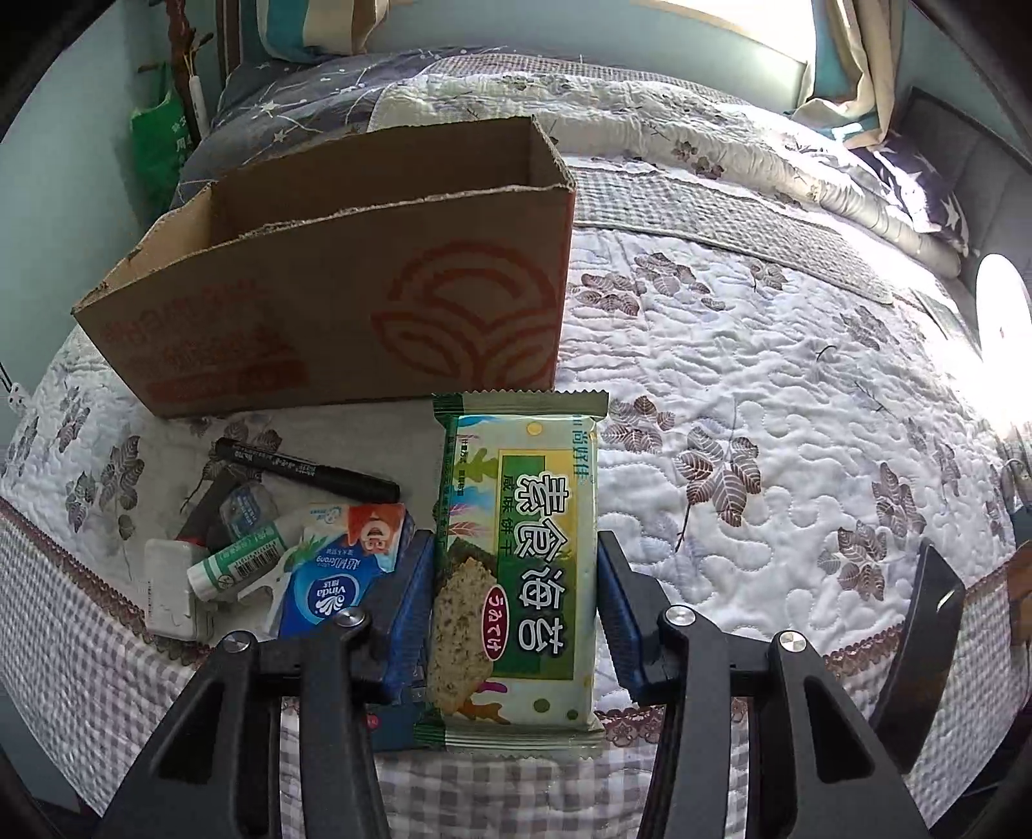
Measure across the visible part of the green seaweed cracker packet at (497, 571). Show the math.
True size ≈ 4.5 cm
Endpoints: (435, 570), (595, 573)
Size in the image = √((595 − 435)² + (573 − 570)²) = 160 px
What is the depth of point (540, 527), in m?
0.110
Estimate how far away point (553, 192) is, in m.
0.131
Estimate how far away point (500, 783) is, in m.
0.119
